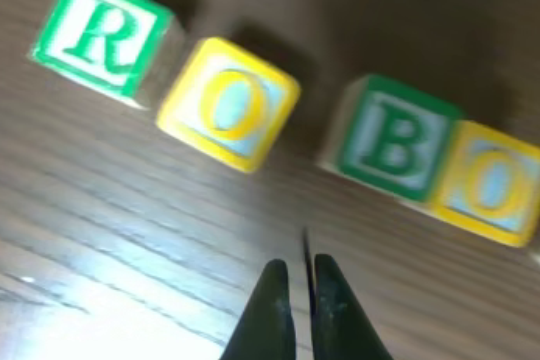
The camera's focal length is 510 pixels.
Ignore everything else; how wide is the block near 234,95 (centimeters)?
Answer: To fit around the block near 234,95, the fingers should spread 3.2 centimeters.
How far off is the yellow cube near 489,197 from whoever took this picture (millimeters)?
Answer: Looking through the camera, the yellow cube near 489,197 is about 145 millimeters away.
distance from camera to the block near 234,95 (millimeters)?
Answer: From the lens, the block near 234,95 is about 142 millimeters away.
